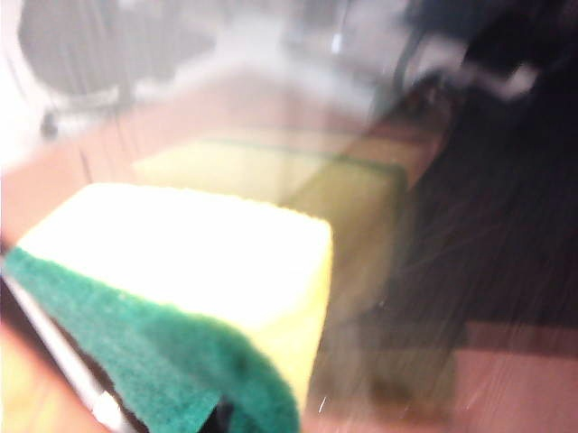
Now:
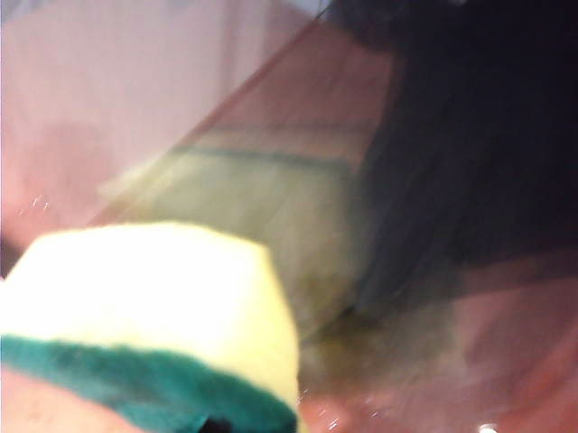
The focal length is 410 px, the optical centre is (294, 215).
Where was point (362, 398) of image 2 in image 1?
out of view
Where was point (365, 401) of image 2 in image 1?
out of view
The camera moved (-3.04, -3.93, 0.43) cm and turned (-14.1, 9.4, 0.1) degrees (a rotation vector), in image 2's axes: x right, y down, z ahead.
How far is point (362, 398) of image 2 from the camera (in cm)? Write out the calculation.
Same point in image 1: out of view, so can't triangulate
Depth ≈ 32.6 cm
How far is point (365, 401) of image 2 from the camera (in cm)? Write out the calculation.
Same point in image 1: out of view, so can't triangulate
Depth ≈ 32.5 cm
